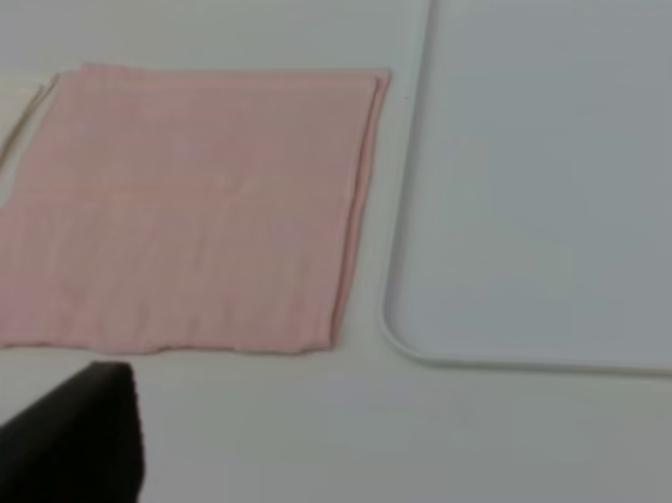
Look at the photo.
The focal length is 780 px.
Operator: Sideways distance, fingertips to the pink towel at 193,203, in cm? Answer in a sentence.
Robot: The lateral move that lines the hand up with the pink towel at 193,203 is 13.4 centimetres to the left.
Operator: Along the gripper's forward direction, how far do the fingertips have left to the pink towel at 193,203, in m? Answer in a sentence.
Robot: For the fingertips to be even with the pink towel at 193,203, the arm must advance 0.375 metres.
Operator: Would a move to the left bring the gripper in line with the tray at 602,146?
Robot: No.
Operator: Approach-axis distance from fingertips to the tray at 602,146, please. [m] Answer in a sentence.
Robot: Ignoring sideways offset, the tray at 602,146 is ahead of the fingertips along the gripper's pointing direction by 0.388 metres.
